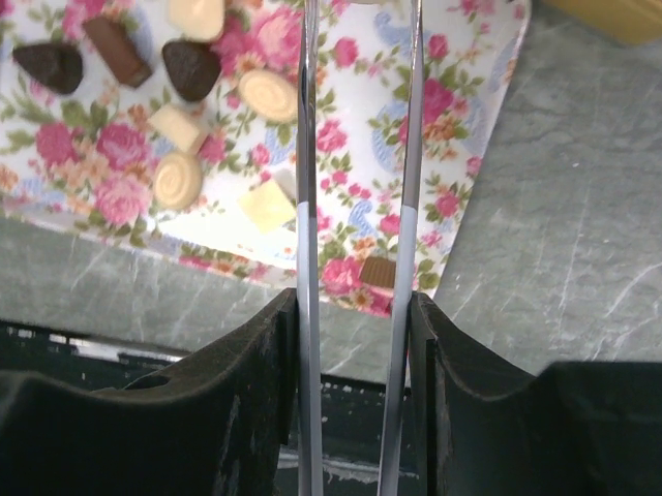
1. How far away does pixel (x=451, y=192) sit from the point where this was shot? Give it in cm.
Roughly 27.6 centimetres.
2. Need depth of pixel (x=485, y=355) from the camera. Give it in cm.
8.6 centimetres from the camera.
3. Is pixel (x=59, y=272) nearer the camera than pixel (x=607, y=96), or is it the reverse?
That would be pixel (x=607, y=96).
